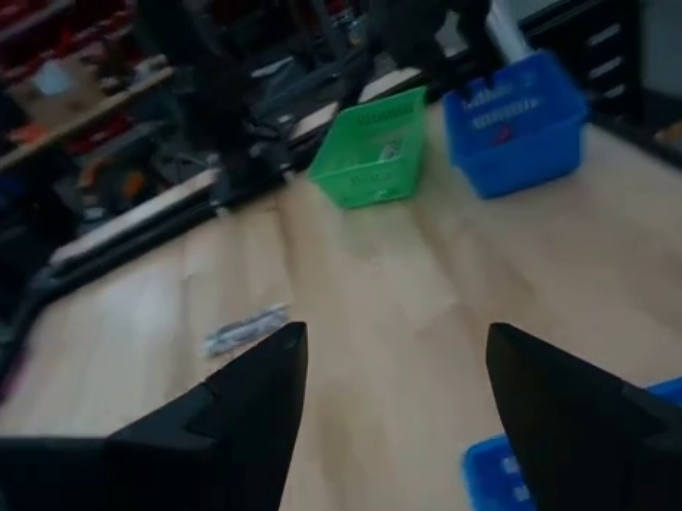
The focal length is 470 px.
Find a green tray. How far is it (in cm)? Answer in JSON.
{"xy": [353, 175], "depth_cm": 48.6}
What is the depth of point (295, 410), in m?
0.092
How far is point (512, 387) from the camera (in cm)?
9.3
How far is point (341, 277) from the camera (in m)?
0.445
